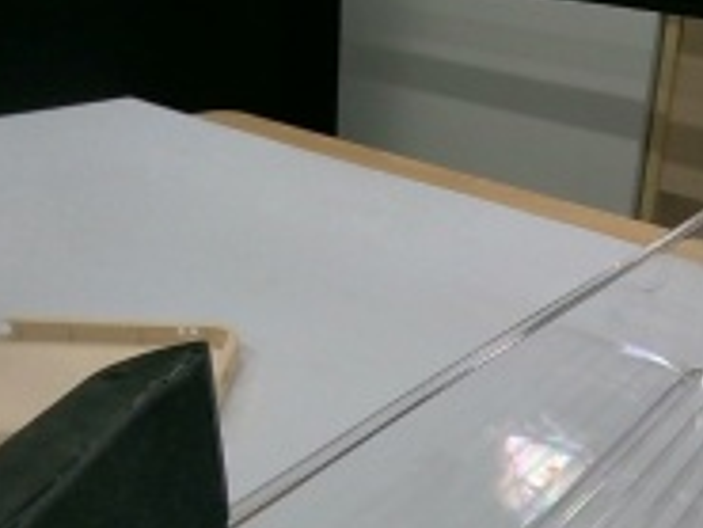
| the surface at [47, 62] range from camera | 1.494 m. |
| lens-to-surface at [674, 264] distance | 0.274 m. |
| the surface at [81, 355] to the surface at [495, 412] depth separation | 0.137 m. |
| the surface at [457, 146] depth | 1.813 m. |
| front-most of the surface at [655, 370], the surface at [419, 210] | The surface at [655, 370]. |
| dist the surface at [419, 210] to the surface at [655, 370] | 0.229 m. |
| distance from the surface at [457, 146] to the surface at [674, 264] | 1.565 m. |
